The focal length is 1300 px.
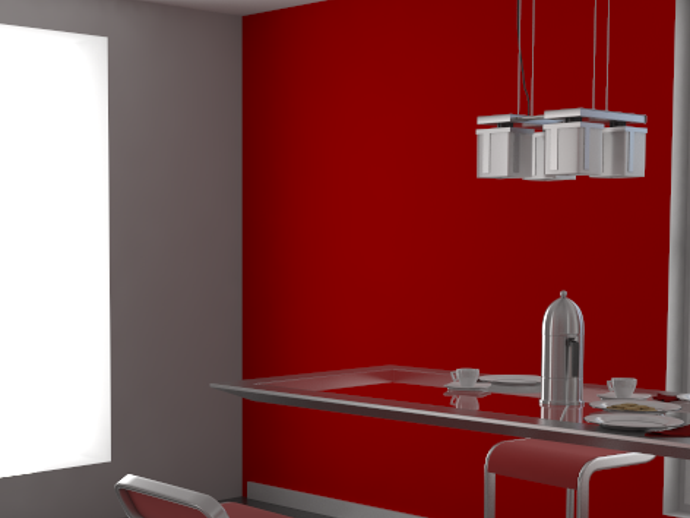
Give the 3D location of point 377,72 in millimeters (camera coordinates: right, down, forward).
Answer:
(152, -895, 6366)

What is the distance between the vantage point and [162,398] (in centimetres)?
663

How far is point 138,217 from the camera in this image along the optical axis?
6.50 m

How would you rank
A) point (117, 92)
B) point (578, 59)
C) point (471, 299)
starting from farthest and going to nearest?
point (117, 92)
point (471, 299)
point (578, 59)

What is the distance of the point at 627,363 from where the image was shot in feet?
17.9

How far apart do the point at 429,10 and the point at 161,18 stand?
1390mm

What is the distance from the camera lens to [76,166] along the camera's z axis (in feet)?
21.5

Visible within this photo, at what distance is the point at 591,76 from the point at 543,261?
2.62 ft

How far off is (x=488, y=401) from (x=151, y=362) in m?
3.47

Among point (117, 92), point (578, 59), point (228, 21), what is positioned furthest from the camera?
point (228, 21)

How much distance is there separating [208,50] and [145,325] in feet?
4.88

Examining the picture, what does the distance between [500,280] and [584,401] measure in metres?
2.54

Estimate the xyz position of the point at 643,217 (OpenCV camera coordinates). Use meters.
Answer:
(1.20, -0.16, 5.42)

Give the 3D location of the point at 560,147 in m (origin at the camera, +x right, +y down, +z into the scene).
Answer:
(0.52, -0.27, 3.23)

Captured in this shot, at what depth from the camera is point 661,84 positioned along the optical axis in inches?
211

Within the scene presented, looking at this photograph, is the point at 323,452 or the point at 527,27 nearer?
the point at 527,27

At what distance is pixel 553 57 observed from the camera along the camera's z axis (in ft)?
18.7

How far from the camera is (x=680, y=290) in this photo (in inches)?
213

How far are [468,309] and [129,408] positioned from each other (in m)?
1.79

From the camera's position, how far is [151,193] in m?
6.56

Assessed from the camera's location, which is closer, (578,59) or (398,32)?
(578,59)

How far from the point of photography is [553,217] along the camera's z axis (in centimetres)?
571

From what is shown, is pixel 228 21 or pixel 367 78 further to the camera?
pixel 228 21
